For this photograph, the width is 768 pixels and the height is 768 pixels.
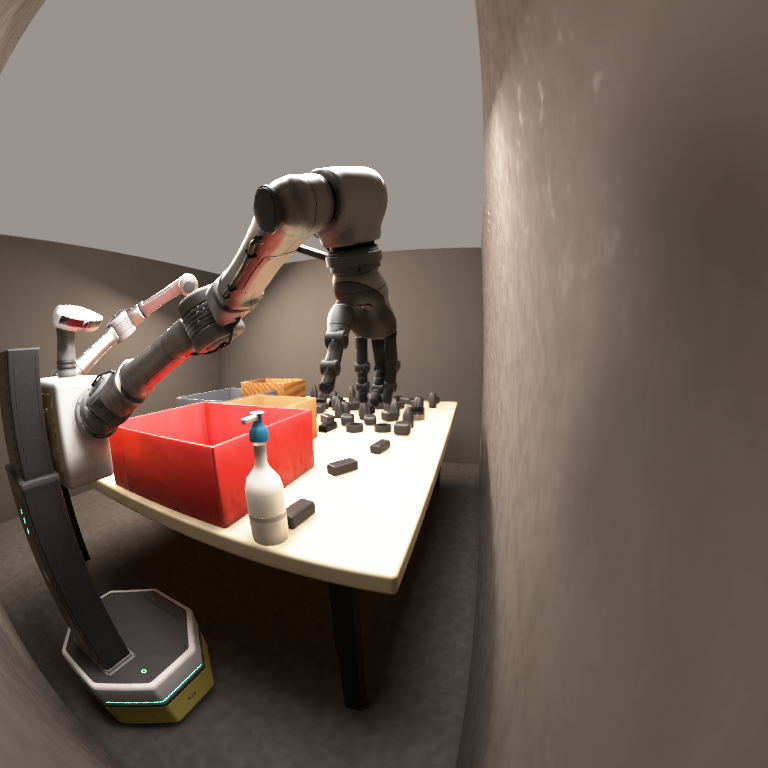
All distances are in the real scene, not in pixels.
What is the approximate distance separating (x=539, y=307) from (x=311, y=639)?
144.7 cm

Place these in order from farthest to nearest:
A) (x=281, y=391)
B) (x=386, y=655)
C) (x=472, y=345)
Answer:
1. (x=472, y=345)
2. (x=281, y=391)
3. (x=386, y=655)

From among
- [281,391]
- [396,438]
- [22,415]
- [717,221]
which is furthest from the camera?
[281,391]

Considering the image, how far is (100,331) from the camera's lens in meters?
2.272

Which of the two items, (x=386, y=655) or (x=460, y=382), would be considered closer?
(x=386, y=655)

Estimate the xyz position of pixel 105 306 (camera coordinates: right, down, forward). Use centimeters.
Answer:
(-259.1, -72.1, 229.7)

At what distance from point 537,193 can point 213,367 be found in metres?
4.239

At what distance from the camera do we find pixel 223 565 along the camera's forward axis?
60.76 inches

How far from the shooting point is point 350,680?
72.4 cm

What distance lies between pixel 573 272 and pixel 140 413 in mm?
3683

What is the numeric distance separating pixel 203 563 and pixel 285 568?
4.385ft

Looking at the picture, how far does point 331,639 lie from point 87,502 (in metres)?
2.398

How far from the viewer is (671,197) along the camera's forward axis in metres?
0.096

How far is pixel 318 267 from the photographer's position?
3.526 metres

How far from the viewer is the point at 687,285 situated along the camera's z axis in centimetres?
9.8

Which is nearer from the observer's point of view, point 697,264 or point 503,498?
point 697,264

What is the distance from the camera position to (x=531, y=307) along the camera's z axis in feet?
1.683

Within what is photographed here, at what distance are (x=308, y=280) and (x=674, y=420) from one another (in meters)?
3.786

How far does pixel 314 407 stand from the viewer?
1592mm

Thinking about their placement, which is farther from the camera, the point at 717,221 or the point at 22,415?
the point at 22,415

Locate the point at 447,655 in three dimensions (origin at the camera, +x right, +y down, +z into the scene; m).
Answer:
(0.252, 1.075, 1.003)

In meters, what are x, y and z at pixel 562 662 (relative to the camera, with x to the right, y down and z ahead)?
(0.147, 0.229, 0.179)

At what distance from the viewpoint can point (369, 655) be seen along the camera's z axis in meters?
1.020
